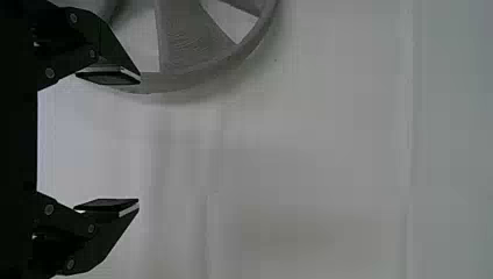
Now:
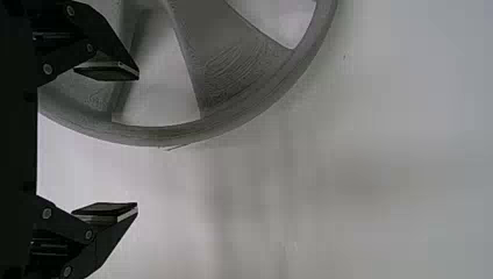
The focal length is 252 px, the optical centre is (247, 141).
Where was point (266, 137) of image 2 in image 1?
[208, 105]
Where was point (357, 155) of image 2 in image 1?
[275, 131]
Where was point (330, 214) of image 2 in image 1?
[249, 174]
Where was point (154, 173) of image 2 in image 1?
[106, 115]
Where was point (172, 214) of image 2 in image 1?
[116, 153]
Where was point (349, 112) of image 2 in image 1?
[273, 99]
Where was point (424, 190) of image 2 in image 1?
[320, 167]
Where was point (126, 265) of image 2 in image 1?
[59, 195]
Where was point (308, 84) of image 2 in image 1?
[247, 72]
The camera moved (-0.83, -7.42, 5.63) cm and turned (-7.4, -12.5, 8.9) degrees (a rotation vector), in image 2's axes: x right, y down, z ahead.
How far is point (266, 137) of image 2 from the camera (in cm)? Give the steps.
Match in image 1: (208, 105)
Lens distortion: small
Corrected for the turn = (208, 105) rotated by (7.4, 12.5, -8.9) degrees = (255, 74)
Shift in y = 74 - 137 = -63 px
Pixels from centre = 74 - 141 = -67 px
Depth = (focal length × move down - pixels from centre × move ahead) / shift = (252 × (-7.42) - (-67) × 5.63) / (-63) = (-1869.84 - (-377.21)) / (-63) = -1492.63 / (-63) = 23.7 cm
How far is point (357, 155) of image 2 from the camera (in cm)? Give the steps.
Match in image 1: (275, 131)
Lens distortion: small
Corrected for the turn = (275, 131) rotated by (7.4, 12.5, -8.9) degrees = (329, 88)
Shift in y = 88 - 155 = -67 px
Pixels from centre = 88 - 141 = -53 px
Depth = (focal length × move down - pixels from centre × move ahead) / shift = (252 × (-7.42) - (-53) × 5.63) / (-67) = (-1869.84 - (-298.39)) / (-67) = -1571.45 / (-67) = 23.5 cm
